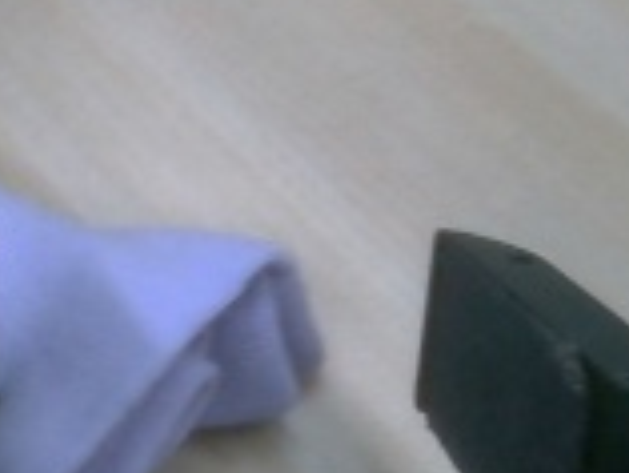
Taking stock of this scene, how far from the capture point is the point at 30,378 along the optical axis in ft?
0.311

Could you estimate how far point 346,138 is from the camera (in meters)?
0.161

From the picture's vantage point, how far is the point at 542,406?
0.080m

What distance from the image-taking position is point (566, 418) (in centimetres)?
7.7

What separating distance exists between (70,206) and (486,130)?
0.075 metres

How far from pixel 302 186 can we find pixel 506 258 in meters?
0.066

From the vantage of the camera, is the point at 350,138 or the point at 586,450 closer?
the point at 586,450

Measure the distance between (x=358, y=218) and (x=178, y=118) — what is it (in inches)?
1.50

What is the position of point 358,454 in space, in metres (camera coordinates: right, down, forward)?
(0.006, 0.033, 0.138)

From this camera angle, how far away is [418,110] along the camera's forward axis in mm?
164

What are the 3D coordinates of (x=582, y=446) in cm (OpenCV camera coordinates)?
(2.1, 1.7, 7.5)

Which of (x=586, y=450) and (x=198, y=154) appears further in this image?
(x=198, y=154)

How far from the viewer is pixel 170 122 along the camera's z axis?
0.160 metres

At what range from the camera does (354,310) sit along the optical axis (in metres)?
0.147

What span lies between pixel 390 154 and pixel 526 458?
8.4 centimetres

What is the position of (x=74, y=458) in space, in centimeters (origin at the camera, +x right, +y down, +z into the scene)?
(-2.9, 2.7, 10.1)

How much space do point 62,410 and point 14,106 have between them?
0.082 metres

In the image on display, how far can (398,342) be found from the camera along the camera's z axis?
5.73 inches

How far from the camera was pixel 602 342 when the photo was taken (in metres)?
0.079

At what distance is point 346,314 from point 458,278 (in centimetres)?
5.3
